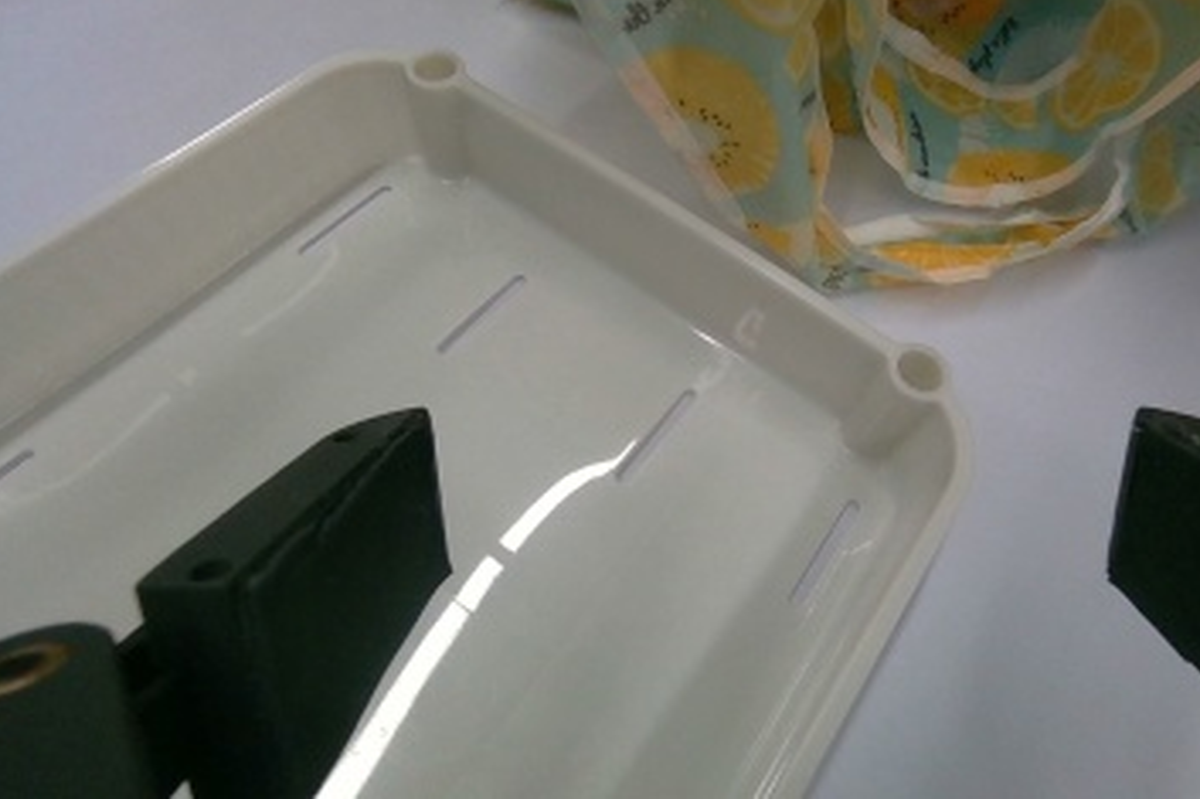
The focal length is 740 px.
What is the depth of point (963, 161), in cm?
25.3
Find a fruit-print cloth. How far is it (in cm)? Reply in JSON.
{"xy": [1058, 103], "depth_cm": 24.8}
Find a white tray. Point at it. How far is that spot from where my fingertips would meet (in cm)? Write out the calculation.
Where the fingertips would meet: pixel (763, 440), depth ≈ 11.4 cm
White tray: pixel (379, 256), depth ≈ 22.0 cm
Forward = object depth − fingertip depth = 22.0 − 11.4 = 10.6 cm
Right of the fingertips ≈ -10.6 cm
Down from the fingertips ≈ -4.8 cm
Straight-line distance = √(forward² + right² + down²) = √(10.6² + (-10.6)² + (-4.8)²) = 15.7 cm
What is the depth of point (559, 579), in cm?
18.3
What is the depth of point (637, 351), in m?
0.216
